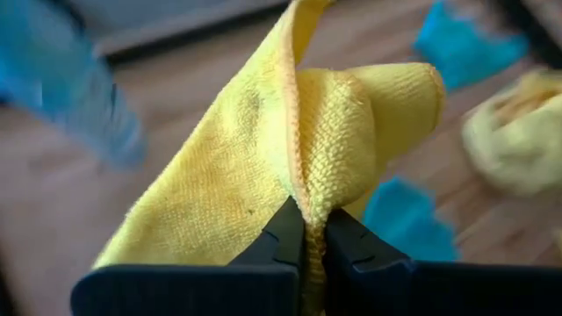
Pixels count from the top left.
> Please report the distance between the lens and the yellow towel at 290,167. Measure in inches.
3.6
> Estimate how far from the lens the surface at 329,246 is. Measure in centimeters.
7.5
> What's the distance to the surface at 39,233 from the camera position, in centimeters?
29.8
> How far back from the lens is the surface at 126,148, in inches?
11.7
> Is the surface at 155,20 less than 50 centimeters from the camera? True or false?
True
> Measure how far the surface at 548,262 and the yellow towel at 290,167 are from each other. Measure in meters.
0.525
